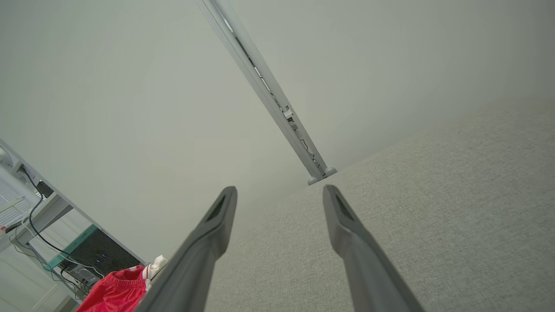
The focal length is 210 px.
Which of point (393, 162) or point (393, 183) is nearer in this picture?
point (393, 183)

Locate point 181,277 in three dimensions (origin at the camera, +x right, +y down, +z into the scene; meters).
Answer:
(-0.027, 0.030, 0.061)

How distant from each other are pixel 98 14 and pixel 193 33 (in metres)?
0.286

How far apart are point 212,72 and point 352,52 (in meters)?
0.415

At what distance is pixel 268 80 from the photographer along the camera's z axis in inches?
25.68

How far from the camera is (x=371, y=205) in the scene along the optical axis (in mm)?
313

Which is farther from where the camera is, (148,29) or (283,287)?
(148,29)

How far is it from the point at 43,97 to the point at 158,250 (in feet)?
2.510

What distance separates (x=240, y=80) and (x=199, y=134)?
9.36 inches

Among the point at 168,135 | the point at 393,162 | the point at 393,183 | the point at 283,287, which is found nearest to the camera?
the point at 283,287

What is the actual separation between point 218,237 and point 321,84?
64.9 cm

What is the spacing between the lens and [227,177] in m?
0.815

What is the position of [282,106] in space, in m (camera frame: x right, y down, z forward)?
(0.015, -0.212, 0.685)

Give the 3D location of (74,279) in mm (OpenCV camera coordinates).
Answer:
(-1519, 805, 1525)

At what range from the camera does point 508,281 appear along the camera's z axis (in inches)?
6.26

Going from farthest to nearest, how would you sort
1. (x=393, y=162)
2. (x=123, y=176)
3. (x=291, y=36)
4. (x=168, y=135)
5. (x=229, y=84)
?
(x=123, y=176)
(x=168, y=135)
(x=229, y=84)
(x=291, y=36)
(x=393, y=162)

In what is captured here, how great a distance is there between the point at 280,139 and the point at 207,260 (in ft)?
2.215

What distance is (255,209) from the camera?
0.867 meters

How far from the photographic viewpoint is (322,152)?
0.740 metres

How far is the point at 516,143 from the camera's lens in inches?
10.20

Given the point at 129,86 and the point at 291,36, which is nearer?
the point at 291,36

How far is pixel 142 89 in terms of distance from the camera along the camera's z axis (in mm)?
686

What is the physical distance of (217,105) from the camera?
69.4cm
